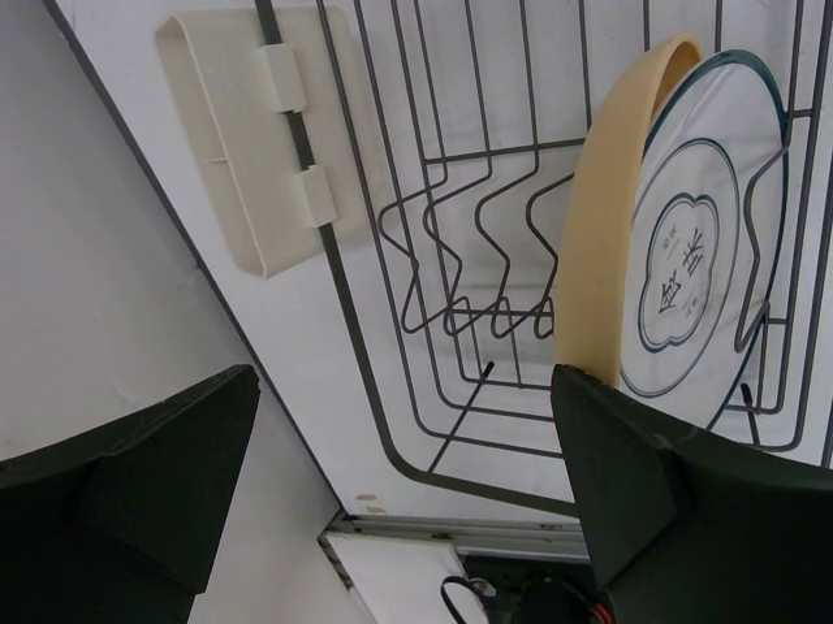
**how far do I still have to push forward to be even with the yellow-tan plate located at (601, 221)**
0.020 meters

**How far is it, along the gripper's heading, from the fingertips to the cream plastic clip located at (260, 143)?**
0.145 meters

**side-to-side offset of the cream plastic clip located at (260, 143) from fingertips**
0.073 meters to the left

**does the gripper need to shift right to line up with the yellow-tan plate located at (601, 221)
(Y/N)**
Y

